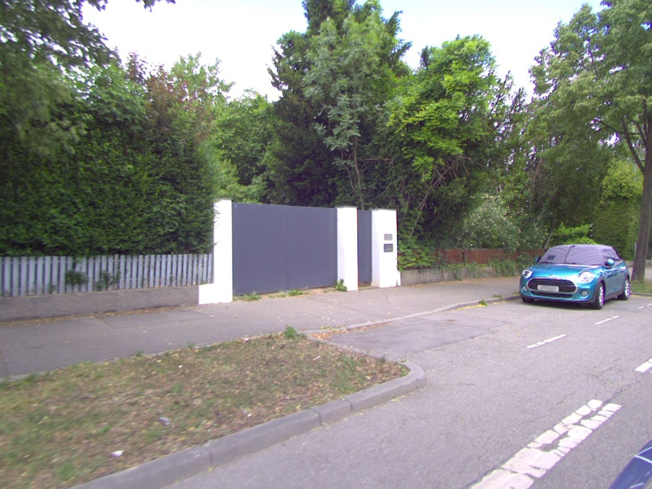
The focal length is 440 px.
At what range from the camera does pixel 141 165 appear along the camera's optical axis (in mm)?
7431

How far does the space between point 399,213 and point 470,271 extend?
13.3ft

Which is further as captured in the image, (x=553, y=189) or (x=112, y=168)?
(x=553, y=189)

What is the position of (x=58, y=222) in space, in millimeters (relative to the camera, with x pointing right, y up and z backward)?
(-4203, 335, -6628)

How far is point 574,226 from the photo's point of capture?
24585 mm

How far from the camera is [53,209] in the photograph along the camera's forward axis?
6467mm

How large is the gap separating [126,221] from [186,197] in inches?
46.1

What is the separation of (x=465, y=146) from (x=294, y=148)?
543 cm

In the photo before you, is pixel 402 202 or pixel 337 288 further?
pixel 402 202

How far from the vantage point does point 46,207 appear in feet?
21.1

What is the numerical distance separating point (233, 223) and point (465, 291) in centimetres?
641

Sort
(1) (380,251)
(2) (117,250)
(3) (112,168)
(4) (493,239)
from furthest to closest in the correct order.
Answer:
(4) (493,239) → (1) (380,251) → (2) (117,250) → (3) (112,168)

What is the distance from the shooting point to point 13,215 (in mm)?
6176

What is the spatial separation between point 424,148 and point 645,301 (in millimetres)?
6578

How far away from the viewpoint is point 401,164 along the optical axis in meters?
13.1

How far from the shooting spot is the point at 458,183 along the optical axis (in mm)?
12815

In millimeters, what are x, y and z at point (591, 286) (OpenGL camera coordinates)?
(5859, -884, -10124)

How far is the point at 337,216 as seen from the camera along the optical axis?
11.5 meters

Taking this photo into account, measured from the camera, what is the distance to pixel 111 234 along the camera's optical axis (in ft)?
23.7

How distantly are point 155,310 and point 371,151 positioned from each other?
28.1 feet

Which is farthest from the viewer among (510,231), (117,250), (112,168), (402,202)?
(510,231)

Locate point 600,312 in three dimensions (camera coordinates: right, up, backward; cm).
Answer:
(572, -137, -960)
